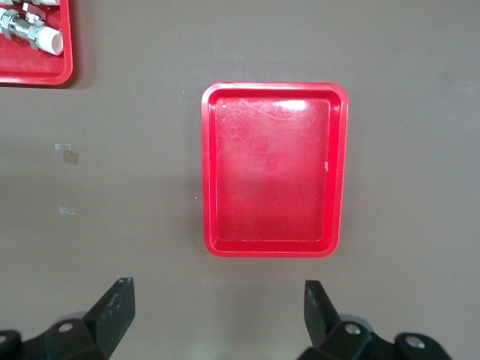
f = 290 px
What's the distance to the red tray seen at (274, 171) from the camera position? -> ~56.8 centimetres
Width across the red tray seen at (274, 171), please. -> ~26.4 centimetres
